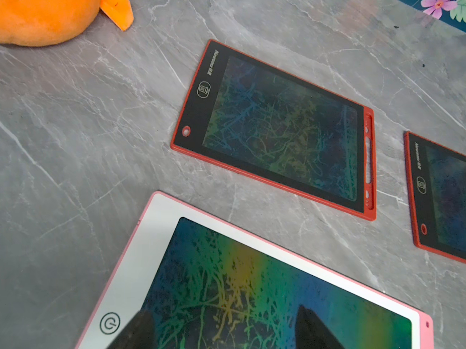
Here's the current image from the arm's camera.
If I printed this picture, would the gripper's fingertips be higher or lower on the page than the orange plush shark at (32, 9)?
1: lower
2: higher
1
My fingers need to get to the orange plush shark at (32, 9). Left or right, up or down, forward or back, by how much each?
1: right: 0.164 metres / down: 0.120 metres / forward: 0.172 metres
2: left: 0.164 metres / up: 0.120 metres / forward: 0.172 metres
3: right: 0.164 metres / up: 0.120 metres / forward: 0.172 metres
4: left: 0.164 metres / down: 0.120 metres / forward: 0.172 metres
2
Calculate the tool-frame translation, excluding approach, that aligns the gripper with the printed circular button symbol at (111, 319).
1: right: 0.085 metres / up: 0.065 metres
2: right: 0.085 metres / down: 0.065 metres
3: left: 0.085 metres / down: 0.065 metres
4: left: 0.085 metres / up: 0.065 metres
3
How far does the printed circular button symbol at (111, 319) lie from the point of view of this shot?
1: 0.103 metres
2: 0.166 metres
2
